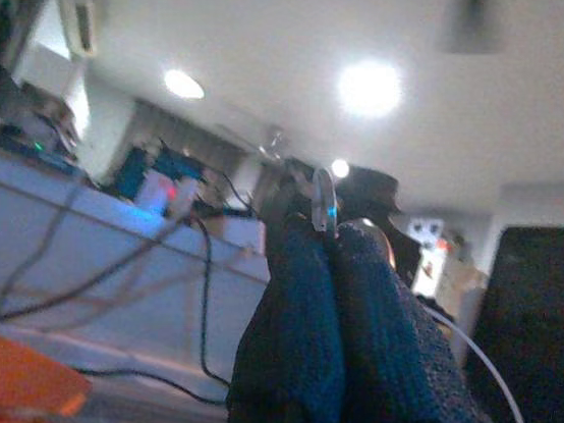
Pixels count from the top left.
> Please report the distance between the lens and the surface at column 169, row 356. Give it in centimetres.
Approximately 58.3 cm
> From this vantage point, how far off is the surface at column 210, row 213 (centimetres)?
Approximately 61.5 cm
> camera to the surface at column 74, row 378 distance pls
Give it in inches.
Approximately 15.3 in
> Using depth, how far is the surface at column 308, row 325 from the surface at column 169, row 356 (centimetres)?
Approximately 57.8 cm
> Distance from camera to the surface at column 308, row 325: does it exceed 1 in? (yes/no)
Yes
